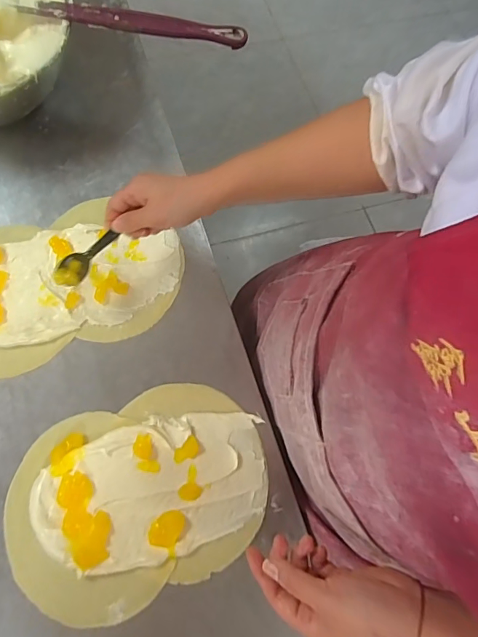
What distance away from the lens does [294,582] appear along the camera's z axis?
38.8cm

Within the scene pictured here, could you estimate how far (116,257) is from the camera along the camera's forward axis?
1.654 ft

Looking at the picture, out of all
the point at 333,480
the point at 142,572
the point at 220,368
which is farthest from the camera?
the point at 220,368

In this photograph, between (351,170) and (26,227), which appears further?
(26,227)

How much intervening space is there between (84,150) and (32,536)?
438 millimetres

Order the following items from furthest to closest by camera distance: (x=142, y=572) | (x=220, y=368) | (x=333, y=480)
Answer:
(x=220, y=368), (x=142, y=572), (x=333, y=480)

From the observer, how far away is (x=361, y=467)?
1.268 ft

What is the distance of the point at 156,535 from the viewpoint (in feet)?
1.51

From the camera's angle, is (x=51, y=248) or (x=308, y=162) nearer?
(x=308, y=162)

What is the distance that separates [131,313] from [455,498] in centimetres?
33.6

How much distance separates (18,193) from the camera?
487 mm

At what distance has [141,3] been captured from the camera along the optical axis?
1.32 metres

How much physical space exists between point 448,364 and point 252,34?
63.76 inches

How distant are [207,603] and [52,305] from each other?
332 mm

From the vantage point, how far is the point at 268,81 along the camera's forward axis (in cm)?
146.0

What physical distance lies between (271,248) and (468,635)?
1.03m

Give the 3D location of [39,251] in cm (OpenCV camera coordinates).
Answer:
(-24.0, -8.2, 47.6)

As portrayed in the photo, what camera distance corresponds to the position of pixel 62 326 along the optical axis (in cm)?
47.2

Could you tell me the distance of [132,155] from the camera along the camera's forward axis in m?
0.53

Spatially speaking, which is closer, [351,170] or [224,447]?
[351,170]

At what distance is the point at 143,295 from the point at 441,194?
329mm

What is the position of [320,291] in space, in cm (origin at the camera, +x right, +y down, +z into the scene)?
(7.5, -3.4, 44.6)

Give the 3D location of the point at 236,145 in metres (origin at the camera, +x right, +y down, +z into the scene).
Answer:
(-0.017, -0.596, 1.384)
